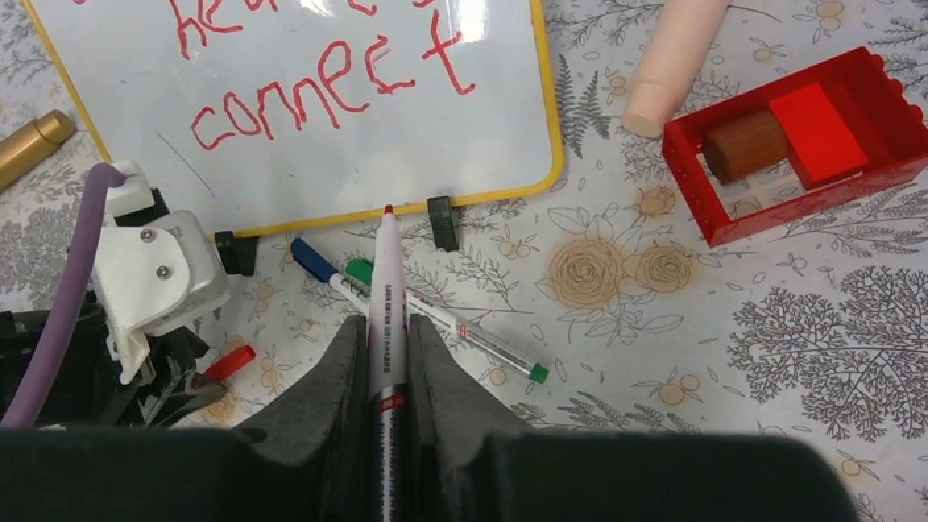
What depth would a depth sensor at the camera report for the red box at (900, 146)? (Unit: cm)

about 26.4 centimeters

whats the distance gripper tips -> the whiteboard at (310, 74)
(Unit: cm)

about 21.9 centimeters

If you want to line up with the red box at (900, 146), is it a left or a right move?

right

